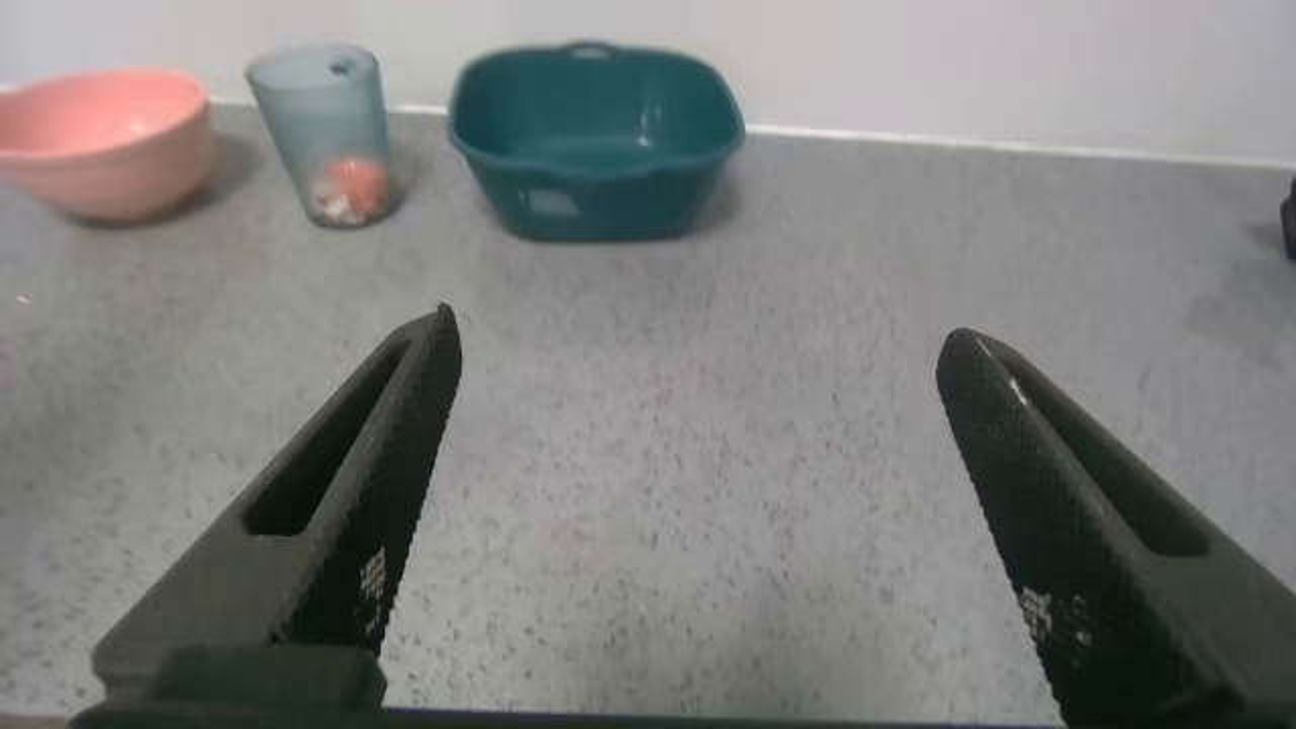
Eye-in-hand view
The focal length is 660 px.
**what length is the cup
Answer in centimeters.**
approximately 13.0 cm

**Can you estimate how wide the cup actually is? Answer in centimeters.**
approximately 7.3 cm

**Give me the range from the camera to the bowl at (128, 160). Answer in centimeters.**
approximately 44.0 cm

